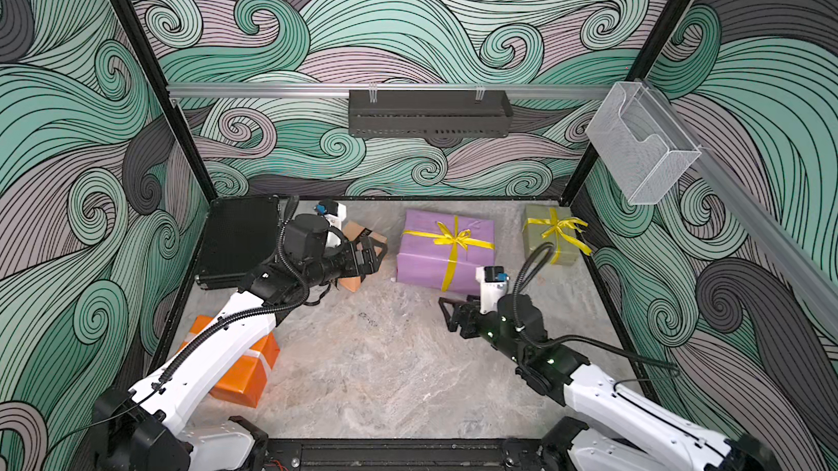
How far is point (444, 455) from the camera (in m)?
0.77
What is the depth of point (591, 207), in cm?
116.0
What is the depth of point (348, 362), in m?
0.89
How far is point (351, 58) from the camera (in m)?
0.92
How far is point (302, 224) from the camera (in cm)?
57.6
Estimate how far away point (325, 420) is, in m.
0.81
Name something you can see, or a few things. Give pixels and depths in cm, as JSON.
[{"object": "yellow ribbon on green box", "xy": [560, 228], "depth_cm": 106.2}]
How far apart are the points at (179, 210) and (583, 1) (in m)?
1.16
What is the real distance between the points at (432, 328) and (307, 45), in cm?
76.5
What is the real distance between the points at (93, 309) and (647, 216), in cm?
127.6
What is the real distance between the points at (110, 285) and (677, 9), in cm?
136.8
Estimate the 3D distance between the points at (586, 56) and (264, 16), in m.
0.79
